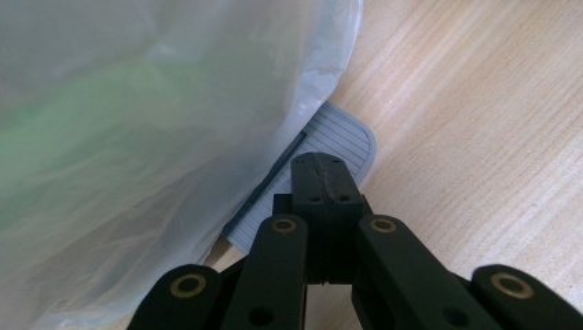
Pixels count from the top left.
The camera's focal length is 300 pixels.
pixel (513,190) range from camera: 10.6 cm
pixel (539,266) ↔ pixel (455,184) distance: 3.5 cm
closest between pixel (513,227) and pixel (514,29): pixel (513,227)
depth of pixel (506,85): 11.8 cm
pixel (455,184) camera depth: 11.2 cm
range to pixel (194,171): 11.7 cm
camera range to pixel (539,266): 9.6 cm
